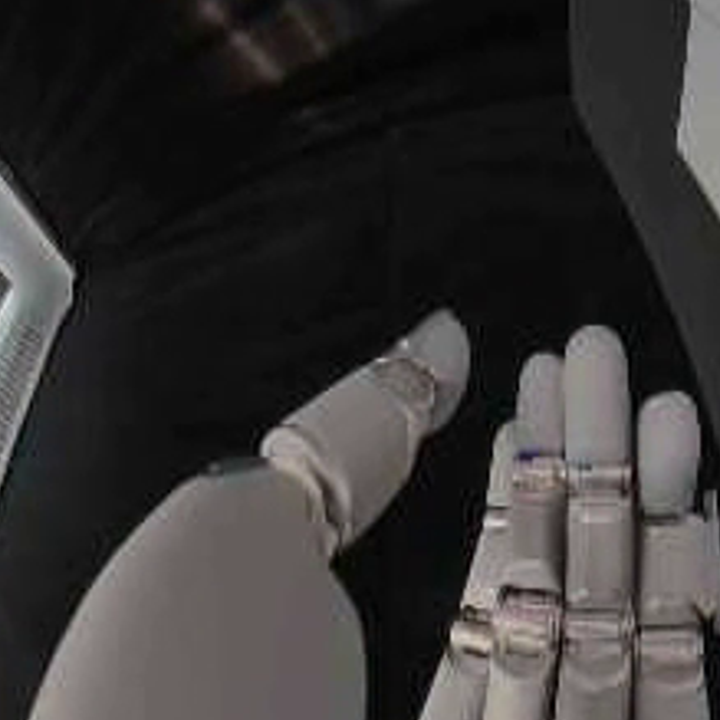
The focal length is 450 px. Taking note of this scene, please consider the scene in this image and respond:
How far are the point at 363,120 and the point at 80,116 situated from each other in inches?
35.27

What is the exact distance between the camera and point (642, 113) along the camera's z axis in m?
0.378

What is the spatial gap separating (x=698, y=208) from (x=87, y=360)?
5.135ft

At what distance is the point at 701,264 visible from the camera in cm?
31.2

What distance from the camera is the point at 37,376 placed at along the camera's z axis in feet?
4.702

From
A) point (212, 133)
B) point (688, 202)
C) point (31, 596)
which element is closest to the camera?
point (688, 202)

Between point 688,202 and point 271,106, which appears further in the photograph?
point 271,106

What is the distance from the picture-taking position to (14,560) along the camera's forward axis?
3.476ft

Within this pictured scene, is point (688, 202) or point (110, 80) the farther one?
point (110, 80)

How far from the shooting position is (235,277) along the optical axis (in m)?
1.217

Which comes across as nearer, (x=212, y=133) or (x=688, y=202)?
(x=688, y=202)

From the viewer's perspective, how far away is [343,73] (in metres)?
1.261

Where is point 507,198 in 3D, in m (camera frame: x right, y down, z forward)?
(0.331, -0.311, 1.003)

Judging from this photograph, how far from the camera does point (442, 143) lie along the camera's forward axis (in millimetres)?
1188

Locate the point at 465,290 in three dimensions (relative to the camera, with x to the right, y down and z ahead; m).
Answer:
(0.211, -0.118, 0.909)

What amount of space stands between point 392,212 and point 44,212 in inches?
50.94

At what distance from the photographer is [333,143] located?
53.55 inches

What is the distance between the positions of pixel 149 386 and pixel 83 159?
756mm

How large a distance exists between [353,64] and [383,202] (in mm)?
388

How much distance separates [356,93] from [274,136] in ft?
0.885

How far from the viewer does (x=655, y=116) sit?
354mm

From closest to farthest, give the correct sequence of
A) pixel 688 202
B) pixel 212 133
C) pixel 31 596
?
pixel 688 202, pixel 31 596, pixel 212 133

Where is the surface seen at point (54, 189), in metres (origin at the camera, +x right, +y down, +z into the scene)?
(-1.082, -0.558, 1.418)
